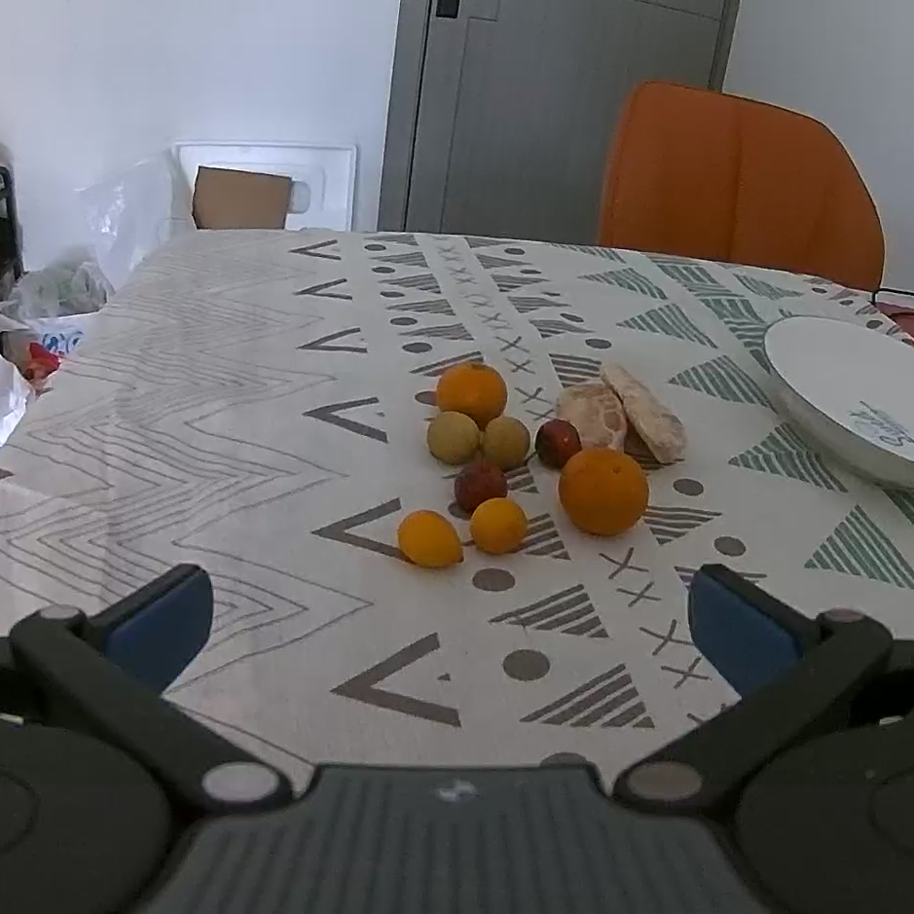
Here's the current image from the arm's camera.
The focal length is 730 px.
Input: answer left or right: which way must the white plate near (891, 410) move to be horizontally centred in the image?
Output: left
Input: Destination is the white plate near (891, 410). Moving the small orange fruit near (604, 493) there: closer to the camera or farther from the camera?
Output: farther
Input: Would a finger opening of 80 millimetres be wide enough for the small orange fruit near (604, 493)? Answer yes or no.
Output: Yes.
